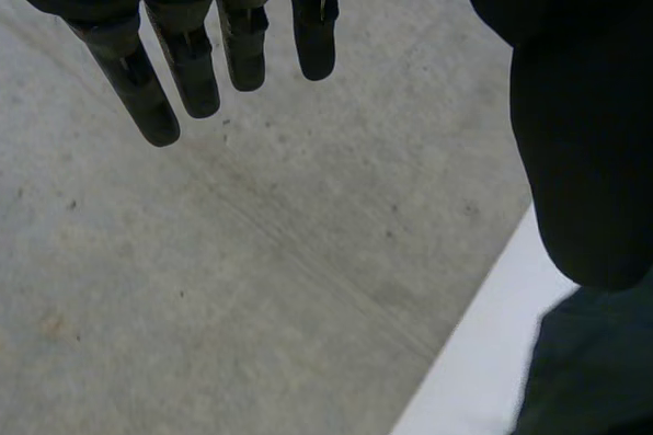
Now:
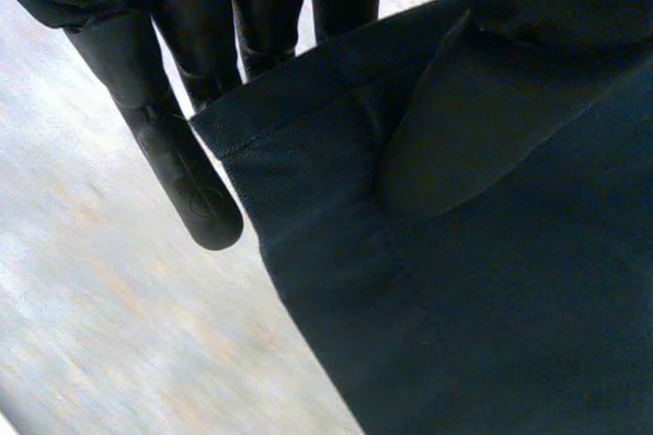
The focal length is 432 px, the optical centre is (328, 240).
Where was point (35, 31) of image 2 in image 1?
out of view
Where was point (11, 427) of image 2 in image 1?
out of view
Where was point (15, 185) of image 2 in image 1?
out of view
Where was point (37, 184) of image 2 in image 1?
out of view
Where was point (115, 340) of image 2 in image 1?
out of view
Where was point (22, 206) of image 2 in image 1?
out of view
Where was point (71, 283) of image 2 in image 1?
out of view
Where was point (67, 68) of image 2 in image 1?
out of view
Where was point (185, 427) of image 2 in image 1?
out of view
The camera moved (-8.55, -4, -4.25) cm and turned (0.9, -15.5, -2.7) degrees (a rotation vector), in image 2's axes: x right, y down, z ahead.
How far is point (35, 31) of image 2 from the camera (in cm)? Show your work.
Same point in image 1: out of view, so can't triangulate
Estimated depth ≈ 70.1 cm
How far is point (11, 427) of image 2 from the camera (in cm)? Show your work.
Same point in image 1: out of view, so can't triangulate
Estimated depth ≈ 58.1 cm
